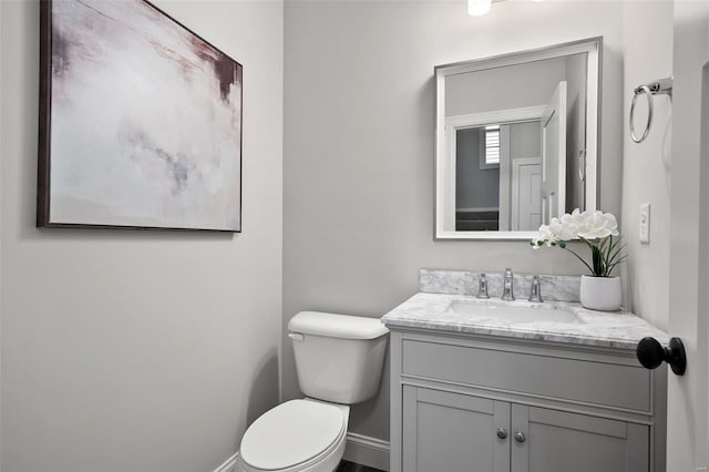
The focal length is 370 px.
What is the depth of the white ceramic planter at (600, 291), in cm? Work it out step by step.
Edges: (579, 293), (622, 293)
True size ≈ 15.2 cm
Size in pixels = 622 − 579 = 43 px
Distance = focal length × true size ÷ size in pixels = 370 × 15.2 ÷ 43 = 130.8 cm
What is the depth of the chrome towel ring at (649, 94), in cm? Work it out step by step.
Edges: (671, 77), (631, 139)
True size ≈ 17.4 cm
Size in pixels = √((671 − 631)² + (139 − 77)²) = 74 px
Distance = focal length × true size ÷ size in pixels = 370 × 17.4 ÷ 74 = 87.0 cm
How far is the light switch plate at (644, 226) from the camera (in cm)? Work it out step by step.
Edges: (644, 203), (644, 244)
True size ≈ 13.3 cm
Size in pixels = 244 − 203 = 41 px
Distance = focal length × true size ÷ size in pixels = 370 × 13.3 ÷ 41 = 120.0 cm
